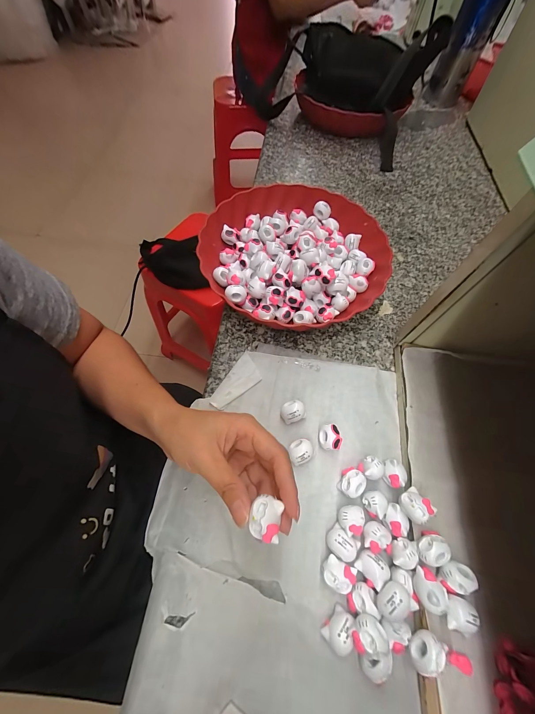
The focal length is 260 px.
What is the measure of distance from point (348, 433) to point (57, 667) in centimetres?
38.4

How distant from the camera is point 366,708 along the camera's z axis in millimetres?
192

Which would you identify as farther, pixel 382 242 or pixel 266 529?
pixel 382 242

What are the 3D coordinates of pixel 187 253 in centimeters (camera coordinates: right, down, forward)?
(-19.7, -25.3, 64.6)

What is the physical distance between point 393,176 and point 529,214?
0.429 metres

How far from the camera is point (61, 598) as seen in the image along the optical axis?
207 millimetres

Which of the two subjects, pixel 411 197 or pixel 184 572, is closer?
pixel 184 572

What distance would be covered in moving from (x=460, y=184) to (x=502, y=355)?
405 mm

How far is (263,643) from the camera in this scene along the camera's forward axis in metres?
0.204

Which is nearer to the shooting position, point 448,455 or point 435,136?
point 448,455

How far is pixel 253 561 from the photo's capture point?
227 mm

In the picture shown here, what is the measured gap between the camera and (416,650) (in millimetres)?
190

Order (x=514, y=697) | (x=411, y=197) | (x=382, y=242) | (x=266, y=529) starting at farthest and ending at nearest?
(x=411, y=197), (x=382, y=242), (x=514, y=697), (x=266, y=529)

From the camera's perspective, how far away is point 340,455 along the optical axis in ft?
0.888

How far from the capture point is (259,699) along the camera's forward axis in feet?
0.630

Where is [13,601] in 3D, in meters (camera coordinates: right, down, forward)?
(-0.168, 0.162, 0.174)

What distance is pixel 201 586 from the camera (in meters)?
0.216

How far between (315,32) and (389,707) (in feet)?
3.330

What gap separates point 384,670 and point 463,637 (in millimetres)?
66

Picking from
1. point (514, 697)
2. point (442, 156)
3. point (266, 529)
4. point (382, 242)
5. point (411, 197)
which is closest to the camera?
point (266, 529)

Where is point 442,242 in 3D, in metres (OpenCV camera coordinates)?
(0.281, -0.184, 0.423)

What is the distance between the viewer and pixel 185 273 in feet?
2.185

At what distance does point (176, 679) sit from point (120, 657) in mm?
150
